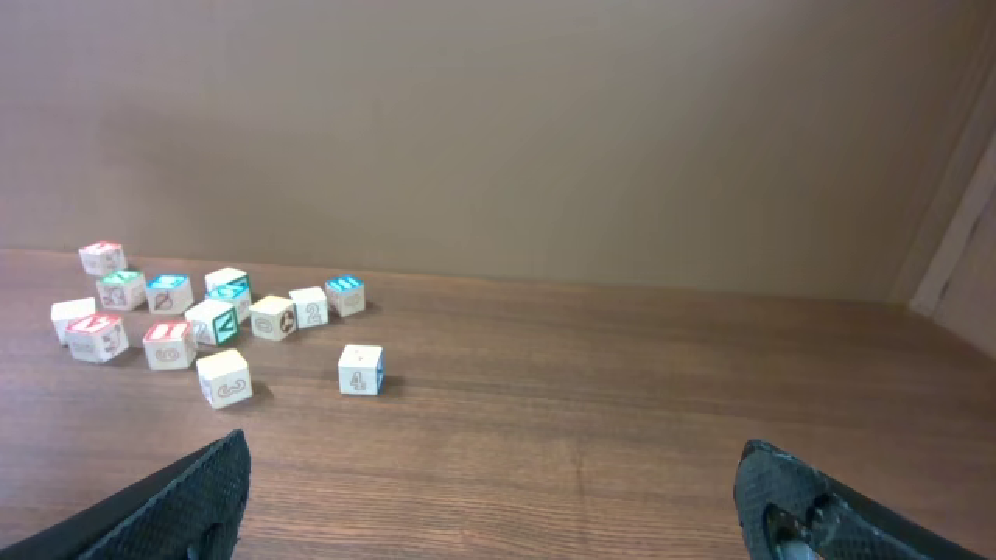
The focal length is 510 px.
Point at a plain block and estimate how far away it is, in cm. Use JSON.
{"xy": [171, 347], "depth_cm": 41.6}
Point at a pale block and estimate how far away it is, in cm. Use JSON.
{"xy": [308, 297], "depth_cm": 49.7}
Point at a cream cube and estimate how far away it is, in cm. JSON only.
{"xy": [223, 367], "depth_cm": 38.3}
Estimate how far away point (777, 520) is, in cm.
8.2
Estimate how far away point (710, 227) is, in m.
0.614
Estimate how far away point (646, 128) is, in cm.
56.6
